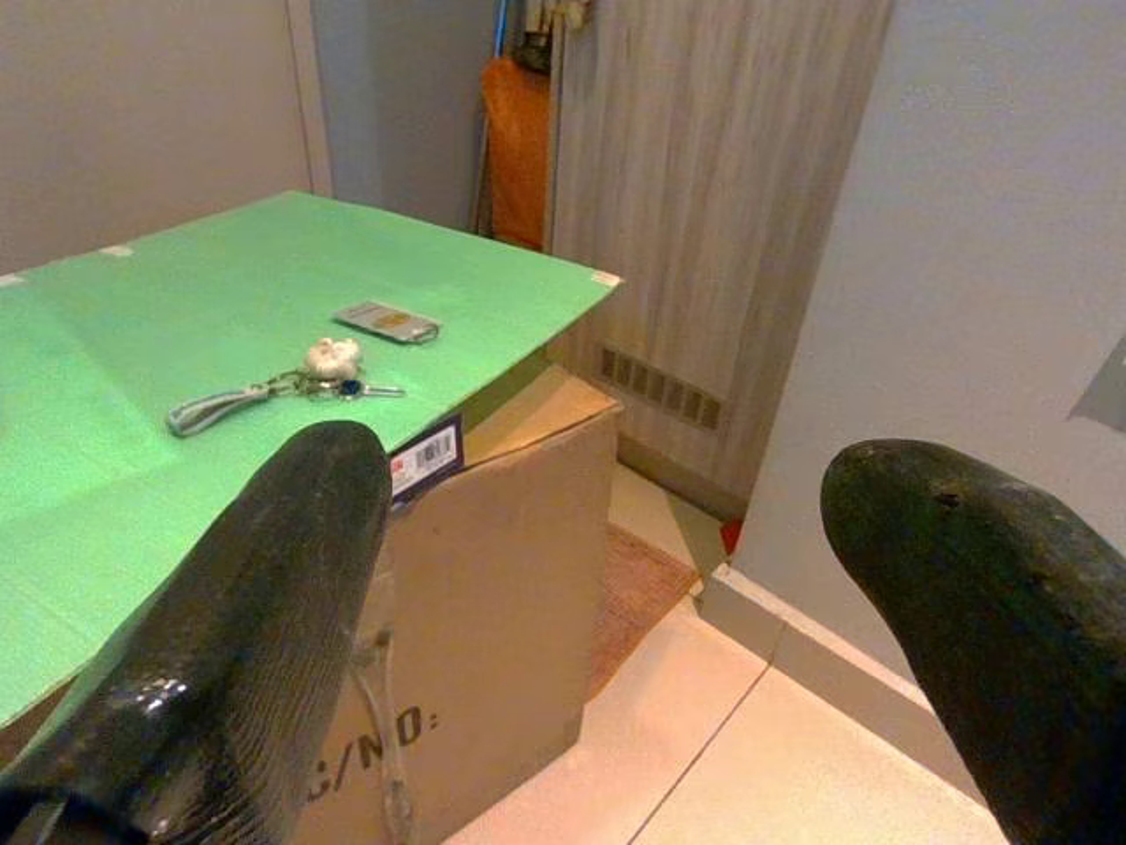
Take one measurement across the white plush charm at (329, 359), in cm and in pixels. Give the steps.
Real size ≈ 3.6 cm
Opposite edges: (305, 359), (359, 359)
Size in the image = 359 − 305 = 54 px
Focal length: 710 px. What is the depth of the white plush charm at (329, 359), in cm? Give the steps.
Depth = focal length × real size ÷ size in the image = 710 × 3.6 ÷ 54 = 47.3 cm
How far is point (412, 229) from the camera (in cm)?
78.0
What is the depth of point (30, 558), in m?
0.34
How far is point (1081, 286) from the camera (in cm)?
59.6
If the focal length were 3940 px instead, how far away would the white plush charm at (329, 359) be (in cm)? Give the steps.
Depth = focal length × real size ÷ size in the image = 3940 × 3.6 ÷ 54 = 262.7 cm
